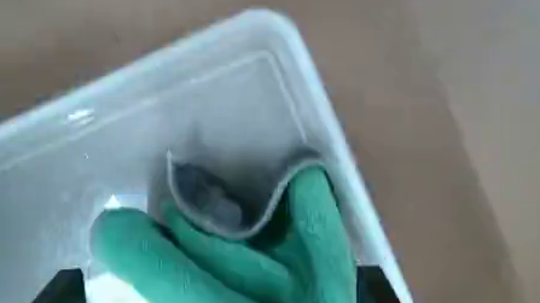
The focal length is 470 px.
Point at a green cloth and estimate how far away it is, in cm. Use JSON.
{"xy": [266, 301], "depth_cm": 20.5}
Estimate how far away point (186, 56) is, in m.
0.19
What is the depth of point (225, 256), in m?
0.21
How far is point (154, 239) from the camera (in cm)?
20.3
